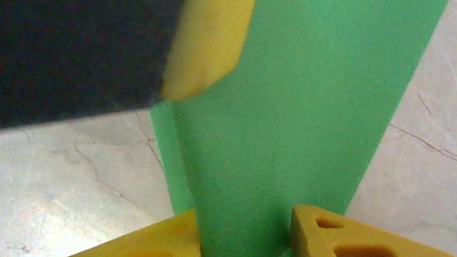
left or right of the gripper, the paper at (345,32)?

right

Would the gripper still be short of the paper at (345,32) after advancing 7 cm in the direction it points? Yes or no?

no

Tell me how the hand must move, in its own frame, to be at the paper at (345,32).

right by 2.5 cm, then up by 4.2 cm, then forward by 2.9 cm

